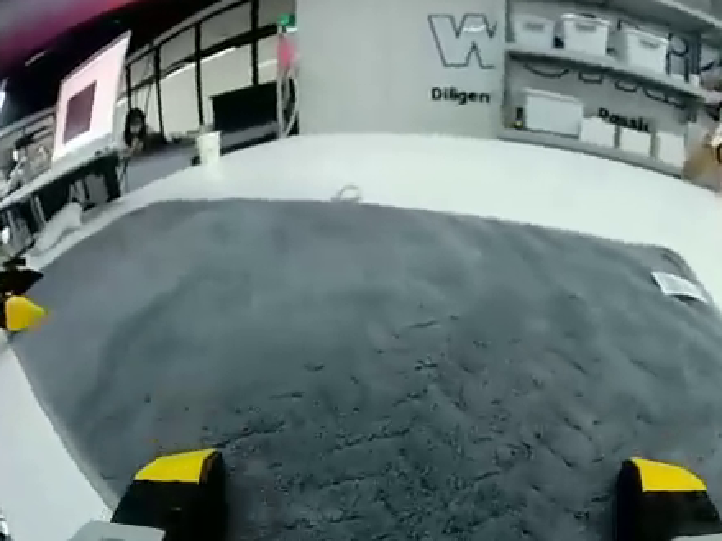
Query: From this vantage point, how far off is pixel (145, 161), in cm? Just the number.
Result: 223.2
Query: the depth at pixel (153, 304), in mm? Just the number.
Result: 219
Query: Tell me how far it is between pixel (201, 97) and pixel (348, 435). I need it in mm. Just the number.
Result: 4914
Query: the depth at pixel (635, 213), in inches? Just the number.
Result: 13.6
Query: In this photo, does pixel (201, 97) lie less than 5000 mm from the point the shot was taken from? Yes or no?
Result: Yes.
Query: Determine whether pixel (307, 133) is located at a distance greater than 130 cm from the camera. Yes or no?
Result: Yes.
